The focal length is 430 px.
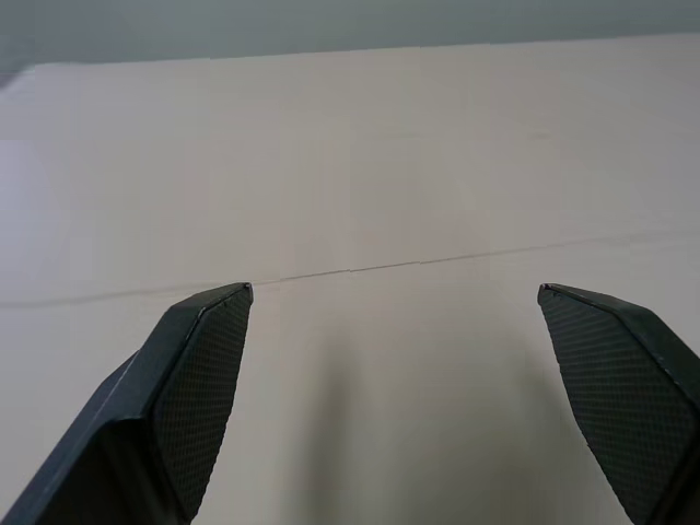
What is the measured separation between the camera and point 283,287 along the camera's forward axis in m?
0.224

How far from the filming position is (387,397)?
0.174 m

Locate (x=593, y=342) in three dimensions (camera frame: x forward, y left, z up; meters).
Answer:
(0.080, -0.045, -0.015)

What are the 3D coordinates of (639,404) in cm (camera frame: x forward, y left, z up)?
(6.7, -4.5, -2.2)

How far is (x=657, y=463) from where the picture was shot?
62 mm

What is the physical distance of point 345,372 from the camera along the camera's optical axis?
0.602 ft

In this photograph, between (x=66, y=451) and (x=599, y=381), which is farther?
(x=599, y=381)

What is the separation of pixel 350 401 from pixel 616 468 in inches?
4.49

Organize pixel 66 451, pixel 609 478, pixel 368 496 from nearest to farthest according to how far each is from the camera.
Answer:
pixel 66 451 < pixel 609 478 < pixel 368 496

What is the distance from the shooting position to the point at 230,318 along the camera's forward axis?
85 millimetres

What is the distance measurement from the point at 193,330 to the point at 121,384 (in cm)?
1.3

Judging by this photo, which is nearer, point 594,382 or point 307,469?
point 594,382

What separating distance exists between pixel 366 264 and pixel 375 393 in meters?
0.081

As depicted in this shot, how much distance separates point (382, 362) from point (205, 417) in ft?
0.398

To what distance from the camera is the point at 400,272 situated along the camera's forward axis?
0.231 meters

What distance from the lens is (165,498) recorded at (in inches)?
2.48

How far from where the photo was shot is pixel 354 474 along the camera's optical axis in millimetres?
155
